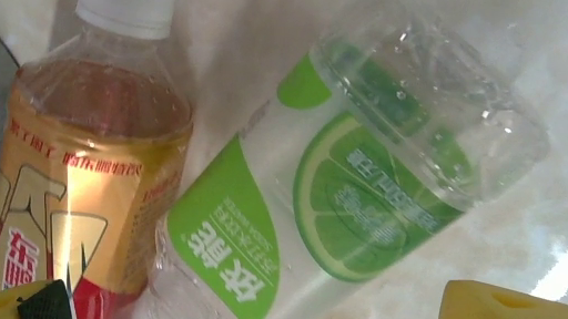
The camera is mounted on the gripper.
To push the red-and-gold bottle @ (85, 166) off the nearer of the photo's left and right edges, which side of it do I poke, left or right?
right
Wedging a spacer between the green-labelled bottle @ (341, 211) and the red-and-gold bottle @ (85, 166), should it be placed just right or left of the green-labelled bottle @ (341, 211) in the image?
left
